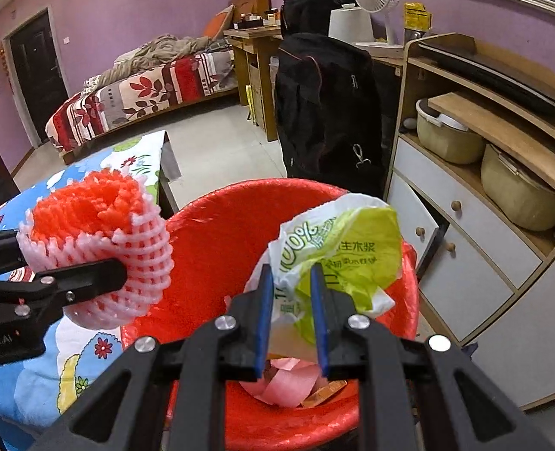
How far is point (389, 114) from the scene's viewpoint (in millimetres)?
637

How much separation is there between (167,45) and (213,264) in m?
3.146

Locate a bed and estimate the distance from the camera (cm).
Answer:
(143, 96), 184.5 cm

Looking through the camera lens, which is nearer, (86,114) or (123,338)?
(123,338)

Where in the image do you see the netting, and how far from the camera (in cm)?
(100, 226), 11.1 cm

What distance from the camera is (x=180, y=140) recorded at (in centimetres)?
186.2

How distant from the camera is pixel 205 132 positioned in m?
1.894

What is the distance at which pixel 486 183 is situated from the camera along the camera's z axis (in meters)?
0.398

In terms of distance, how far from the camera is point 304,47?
0.633 metres

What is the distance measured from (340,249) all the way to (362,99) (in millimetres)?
616

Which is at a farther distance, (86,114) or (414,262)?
(86,114)

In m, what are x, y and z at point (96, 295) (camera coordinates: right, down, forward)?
(-0.092, 0.037, 0.108)

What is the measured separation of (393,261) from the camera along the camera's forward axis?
0.130m

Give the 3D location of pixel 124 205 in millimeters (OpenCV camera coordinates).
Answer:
(-74, -8, 112)

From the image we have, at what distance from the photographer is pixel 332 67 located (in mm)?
569

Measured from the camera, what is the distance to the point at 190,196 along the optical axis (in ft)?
4.487

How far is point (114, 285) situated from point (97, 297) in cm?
1.4

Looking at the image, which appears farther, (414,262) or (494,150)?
(494,150)

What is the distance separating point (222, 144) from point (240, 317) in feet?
5.809
